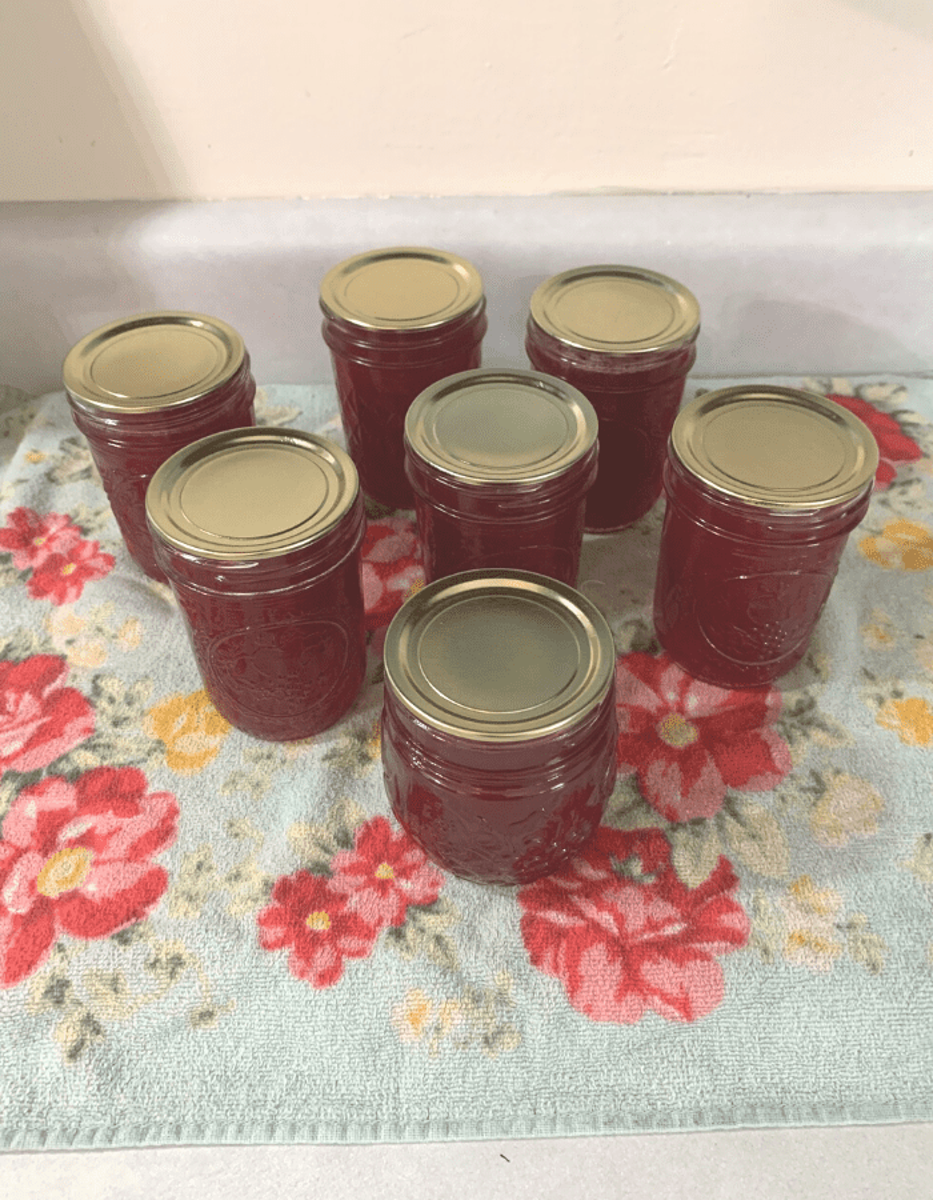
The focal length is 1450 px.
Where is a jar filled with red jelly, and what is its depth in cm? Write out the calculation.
Position in the image: (267, 575)
Edges: (237, 431), (299, 738)
Size in pixels = sqrt((299 - 237)**2 + (738 - 431)**2) = 313 px
Physical size ~ 10.8 cm
Depth = focal length * physical size / size in pixels = 1450 * 10.8 / 313 = 50.0 cm
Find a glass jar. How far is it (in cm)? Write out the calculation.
Position in the image: (500, 723)
Edges: (495, 574), (503, 883)
Size in pixels = sqrt((503 - 495)**2 + (883 - 574)**2) = 309 px
Physical size ~ 9.8 cm
Depth = focal length * physical size / size in pixels = 1450 * 9.8 / 309 = 46.0 cm
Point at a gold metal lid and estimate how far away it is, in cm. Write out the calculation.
Position in the image: (499, 656)
Edges: (384, 651), (613, 659)
Size in pixels = sqrt((613 - 384)**2 + (659 - 651)**2) = 229 px
Physical size ~ 7.3 cm
Depth = focal length * physical size / size in pixels = 1450 * 7.3 / 229 = 46.2 cm
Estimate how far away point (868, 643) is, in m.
0.57
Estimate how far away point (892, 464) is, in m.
0.66
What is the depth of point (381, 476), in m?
0.63
